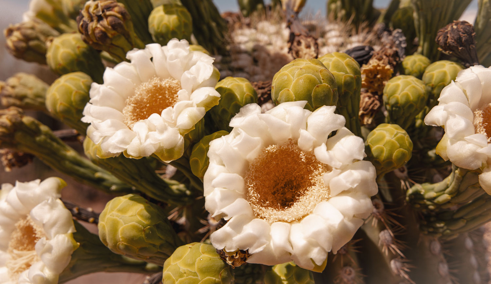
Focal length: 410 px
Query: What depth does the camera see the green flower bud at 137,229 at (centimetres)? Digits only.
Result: 22.8
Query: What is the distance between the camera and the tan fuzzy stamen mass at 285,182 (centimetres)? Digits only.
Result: 22.2
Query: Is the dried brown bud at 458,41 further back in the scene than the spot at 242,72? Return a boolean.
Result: False
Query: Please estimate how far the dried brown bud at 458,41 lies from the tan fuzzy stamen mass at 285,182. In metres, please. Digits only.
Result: 0.140
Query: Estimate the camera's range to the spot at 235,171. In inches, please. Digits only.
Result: 8.0
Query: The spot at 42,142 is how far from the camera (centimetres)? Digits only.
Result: 29.9
